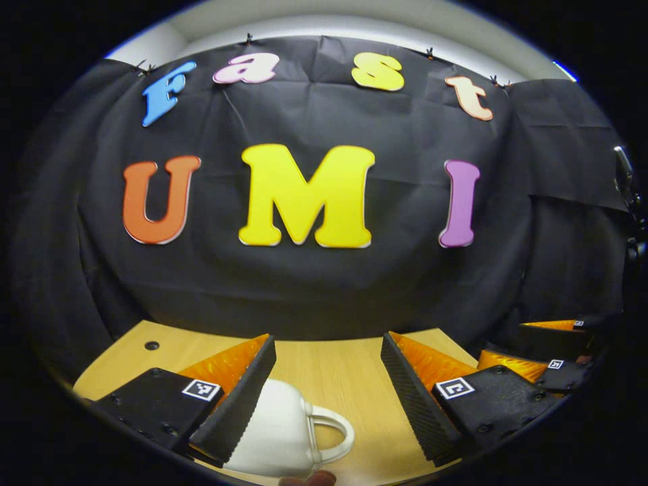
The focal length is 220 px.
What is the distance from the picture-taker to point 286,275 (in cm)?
54.0

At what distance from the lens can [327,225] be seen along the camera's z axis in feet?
1.717

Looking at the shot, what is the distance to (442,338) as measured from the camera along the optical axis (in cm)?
55.7

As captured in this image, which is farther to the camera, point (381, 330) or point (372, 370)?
point (381, 330)

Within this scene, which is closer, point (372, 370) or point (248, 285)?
point (372, 370)

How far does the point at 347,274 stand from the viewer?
1.806 feet

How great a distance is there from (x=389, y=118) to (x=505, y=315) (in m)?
0.899

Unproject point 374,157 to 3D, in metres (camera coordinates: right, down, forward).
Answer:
(0.130, -0.252, 0.505)

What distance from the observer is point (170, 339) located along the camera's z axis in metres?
0.462

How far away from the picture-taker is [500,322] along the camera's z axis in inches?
22.75

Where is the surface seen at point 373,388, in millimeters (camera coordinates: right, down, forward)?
(110, 381, 378)

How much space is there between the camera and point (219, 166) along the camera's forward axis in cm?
48.3

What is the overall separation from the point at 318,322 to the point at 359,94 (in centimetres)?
76.0

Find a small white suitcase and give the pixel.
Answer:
(280, 426)

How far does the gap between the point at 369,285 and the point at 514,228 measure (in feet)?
1.944

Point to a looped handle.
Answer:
(335, 433)

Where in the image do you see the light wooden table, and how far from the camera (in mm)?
(335, 379), 417 mm

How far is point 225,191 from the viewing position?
0.495 m

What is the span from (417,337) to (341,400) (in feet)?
1.185
